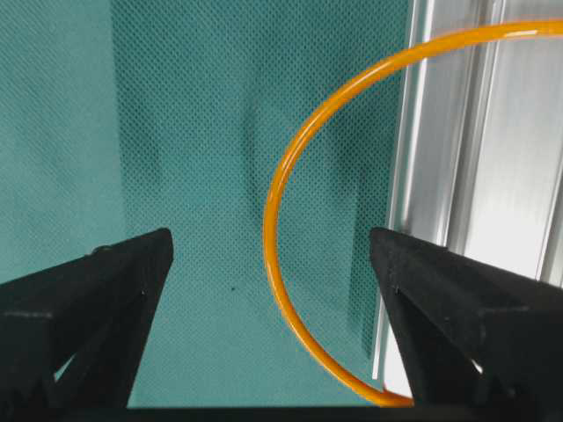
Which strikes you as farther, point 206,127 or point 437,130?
point 206,127

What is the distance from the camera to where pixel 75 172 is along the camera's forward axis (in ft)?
0.65

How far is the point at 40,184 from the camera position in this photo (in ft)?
0.66

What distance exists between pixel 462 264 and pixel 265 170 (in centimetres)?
9.3

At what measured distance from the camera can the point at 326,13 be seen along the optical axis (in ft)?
0.57

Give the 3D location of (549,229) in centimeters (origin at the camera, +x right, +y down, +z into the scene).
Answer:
(7.9, 0.3, 16.5)

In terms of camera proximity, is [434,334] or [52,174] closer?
[434,334]

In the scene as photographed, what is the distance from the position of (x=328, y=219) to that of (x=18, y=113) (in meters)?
0.11

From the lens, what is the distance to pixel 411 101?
160 millimetres

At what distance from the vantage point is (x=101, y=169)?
0.648ft

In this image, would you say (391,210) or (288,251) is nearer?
(391,210)

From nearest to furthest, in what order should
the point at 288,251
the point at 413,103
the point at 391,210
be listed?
the point at 413,103 < the point at 391,210 < the point at 288,251

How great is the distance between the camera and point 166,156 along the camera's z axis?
19.5 cm

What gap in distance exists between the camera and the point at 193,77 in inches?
7.26

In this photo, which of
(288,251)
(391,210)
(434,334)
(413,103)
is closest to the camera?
(434,334)

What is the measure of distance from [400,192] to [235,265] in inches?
2.76

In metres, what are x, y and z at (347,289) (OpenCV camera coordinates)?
(0.026, 0.026, 0.210)

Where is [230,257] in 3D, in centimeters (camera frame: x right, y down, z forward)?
(-1.7, 1.4, 20.8)

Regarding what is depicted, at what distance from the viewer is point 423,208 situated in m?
0.17

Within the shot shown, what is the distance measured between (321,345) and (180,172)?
8.5 cm

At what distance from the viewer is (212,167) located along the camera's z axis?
195mm

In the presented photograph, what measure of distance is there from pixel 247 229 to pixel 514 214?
3.46 inches
